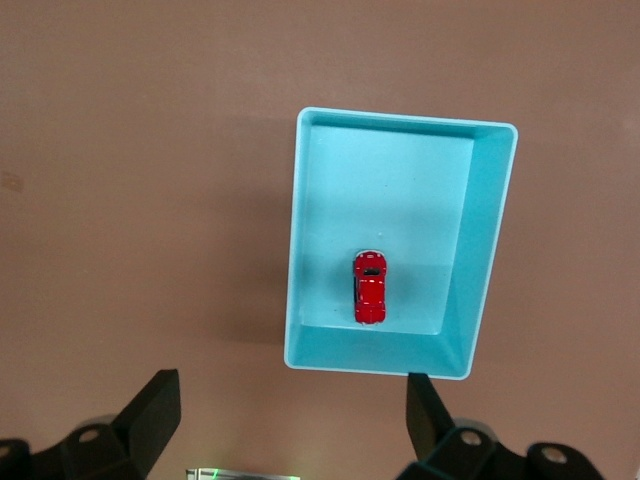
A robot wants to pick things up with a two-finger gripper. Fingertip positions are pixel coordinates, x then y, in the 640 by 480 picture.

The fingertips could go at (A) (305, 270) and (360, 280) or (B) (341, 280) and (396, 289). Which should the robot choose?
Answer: B

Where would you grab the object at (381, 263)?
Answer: [[347, 285], [389, 285]]

